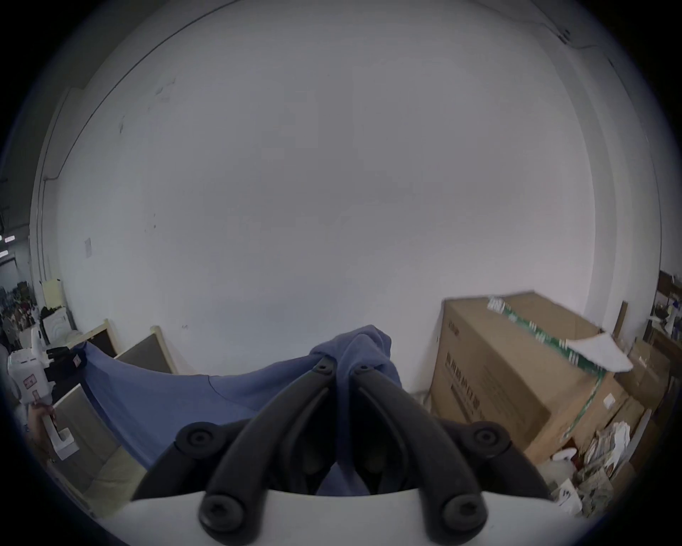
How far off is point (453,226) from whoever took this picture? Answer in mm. 691 mm
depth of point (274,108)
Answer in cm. 60.2 cm
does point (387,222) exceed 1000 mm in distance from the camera No
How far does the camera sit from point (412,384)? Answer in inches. 33.7 in
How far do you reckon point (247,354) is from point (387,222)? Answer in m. 0.850 m
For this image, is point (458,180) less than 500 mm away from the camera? No
